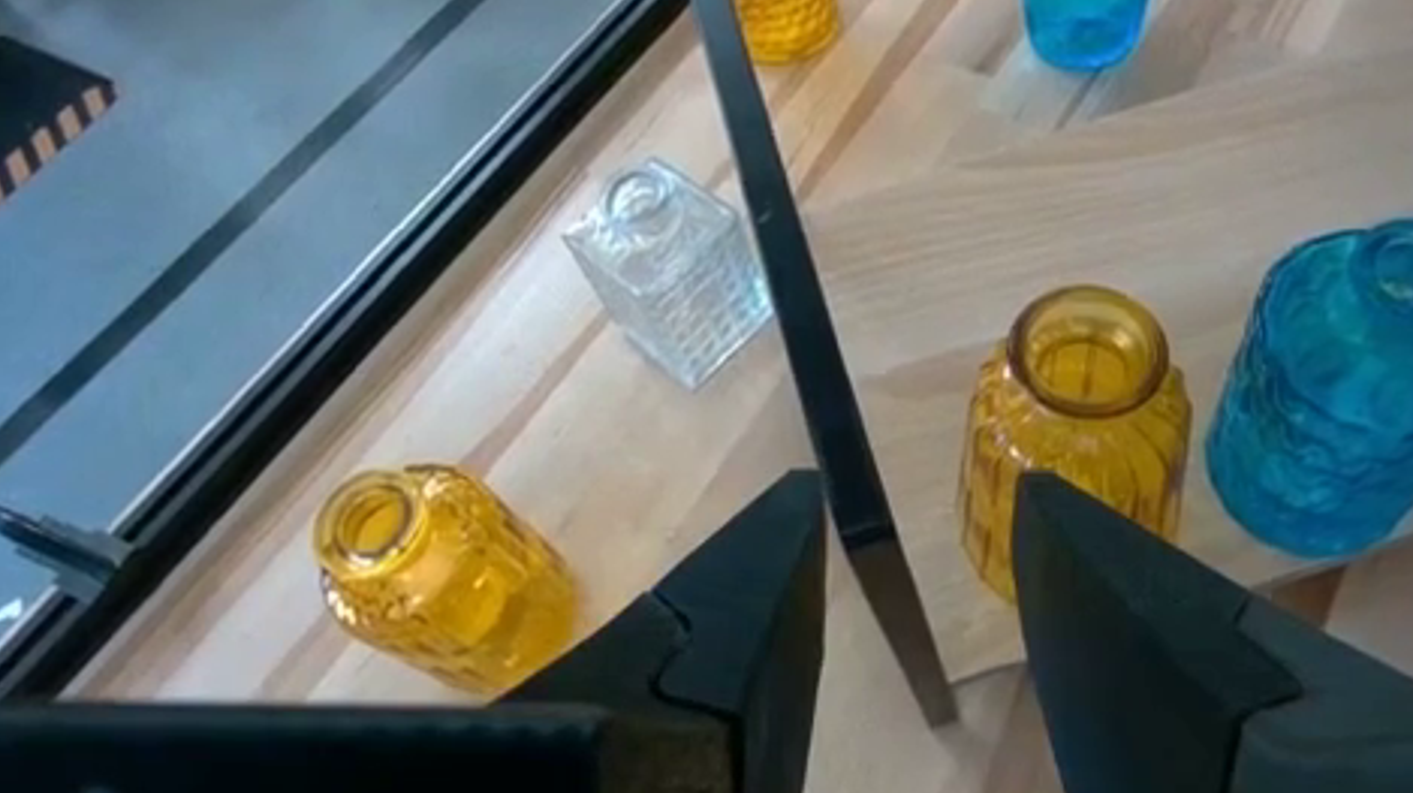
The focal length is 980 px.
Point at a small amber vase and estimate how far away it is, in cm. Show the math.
Position in the image: (1083, 408)
Edges: (968, 443), (1188, 443)
Size in pixels = 1188 - 968 = 220 px
Physical size: about 5.3 cm
Distance from the camera = focal length * physical size / size in pixels = 980 * 5.3 / 220 = 23.6 cm
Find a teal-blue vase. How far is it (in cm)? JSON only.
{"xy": [1375, 366], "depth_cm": 23.1}
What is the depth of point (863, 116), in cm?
48.9
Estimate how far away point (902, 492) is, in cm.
33.0
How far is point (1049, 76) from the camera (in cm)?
48.5
